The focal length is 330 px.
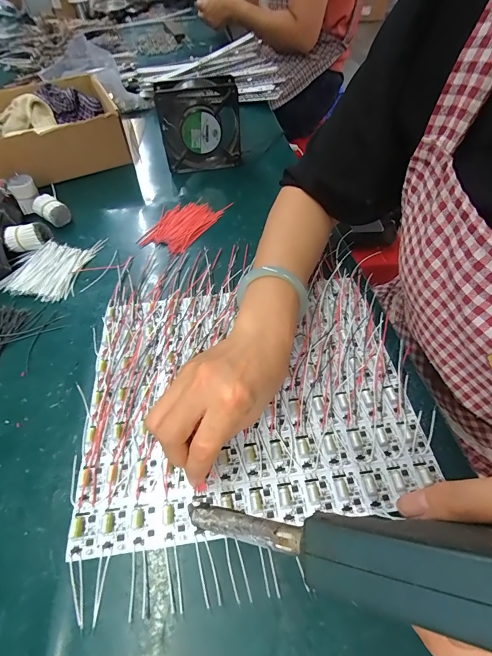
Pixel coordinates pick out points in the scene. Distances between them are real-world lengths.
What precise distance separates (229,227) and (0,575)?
16.42 inches

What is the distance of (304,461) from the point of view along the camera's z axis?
0.903ft

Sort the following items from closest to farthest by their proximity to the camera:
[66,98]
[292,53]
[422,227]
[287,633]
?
[287,633], [422,227], [66,98], [292,53]

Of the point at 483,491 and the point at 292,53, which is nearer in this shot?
the point at 483,491

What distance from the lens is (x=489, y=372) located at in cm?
23.2

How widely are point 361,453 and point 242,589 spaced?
0.437 ft

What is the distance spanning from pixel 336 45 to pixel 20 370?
4.020 feet

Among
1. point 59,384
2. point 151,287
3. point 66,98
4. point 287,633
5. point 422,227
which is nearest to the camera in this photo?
point 287,633

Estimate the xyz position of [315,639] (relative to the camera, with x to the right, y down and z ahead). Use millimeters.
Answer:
(44, 197, 211)

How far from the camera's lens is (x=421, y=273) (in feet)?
0.834

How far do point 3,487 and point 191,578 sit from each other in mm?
169

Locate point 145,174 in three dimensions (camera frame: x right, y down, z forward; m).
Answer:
(-0.162, -0.248, 0.540)

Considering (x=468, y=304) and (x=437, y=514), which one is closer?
(x=437, y=514)

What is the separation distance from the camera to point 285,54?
100.9 cm

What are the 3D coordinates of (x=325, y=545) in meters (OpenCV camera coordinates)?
(0.034, 0.092, 0.141)

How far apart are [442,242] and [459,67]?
0.103 m

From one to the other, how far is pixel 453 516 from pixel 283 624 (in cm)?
13.5

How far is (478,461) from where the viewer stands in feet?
1.115

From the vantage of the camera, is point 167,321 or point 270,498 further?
point 167,321

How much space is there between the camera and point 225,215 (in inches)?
19.07

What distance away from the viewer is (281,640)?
8.31 inches

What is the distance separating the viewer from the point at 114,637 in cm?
21.3

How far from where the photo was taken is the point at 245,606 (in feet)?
0.715
